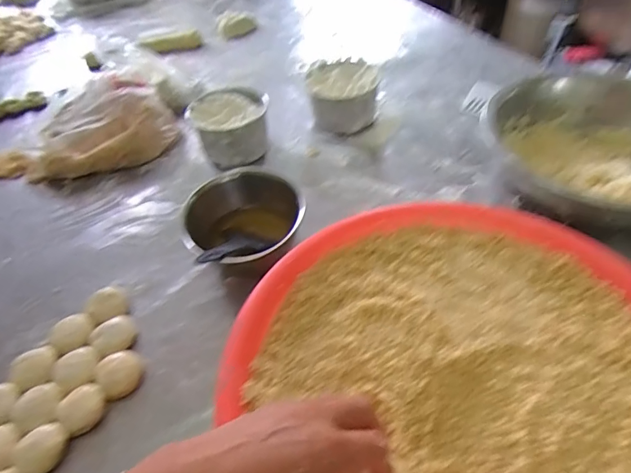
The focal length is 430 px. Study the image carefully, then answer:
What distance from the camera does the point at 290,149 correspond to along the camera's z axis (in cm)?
82.9

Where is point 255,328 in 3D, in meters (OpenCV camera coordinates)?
(-0.062, 0.095, 0.438)

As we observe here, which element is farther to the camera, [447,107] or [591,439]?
[447,107]

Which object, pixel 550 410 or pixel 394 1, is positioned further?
pixel 394 1

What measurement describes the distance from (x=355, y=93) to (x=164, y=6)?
0.815 meters

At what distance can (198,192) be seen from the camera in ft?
2.117

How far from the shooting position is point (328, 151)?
0.813m

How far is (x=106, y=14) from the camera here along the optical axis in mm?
1238

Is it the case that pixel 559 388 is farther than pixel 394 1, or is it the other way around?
pixel 394 1

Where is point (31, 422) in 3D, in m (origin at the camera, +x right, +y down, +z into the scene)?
(-0.344, 0.226, 0.516)

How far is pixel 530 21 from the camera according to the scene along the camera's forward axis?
2004 millimetres

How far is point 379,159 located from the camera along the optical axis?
786mm

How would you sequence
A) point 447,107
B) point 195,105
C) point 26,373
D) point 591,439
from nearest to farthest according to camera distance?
1. point 591,439
2. point 26,373
3. point 195,105
4. point 447,107

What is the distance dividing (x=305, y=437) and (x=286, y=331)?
0.172 m

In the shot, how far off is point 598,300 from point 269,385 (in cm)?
34.6

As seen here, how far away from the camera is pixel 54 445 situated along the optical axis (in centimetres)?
49.7

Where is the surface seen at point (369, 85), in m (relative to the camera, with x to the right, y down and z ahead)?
(0.105, -0.292, 0.821)

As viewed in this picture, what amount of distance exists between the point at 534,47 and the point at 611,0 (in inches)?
14.34

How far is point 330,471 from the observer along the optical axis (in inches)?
10.87

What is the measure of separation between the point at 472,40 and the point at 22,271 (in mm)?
1093

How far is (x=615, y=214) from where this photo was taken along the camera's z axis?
0.601 m

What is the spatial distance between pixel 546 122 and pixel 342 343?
61.5cm

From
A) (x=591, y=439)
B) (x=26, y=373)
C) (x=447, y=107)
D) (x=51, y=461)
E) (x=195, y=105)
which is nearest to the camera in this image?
(x=591, y=439)
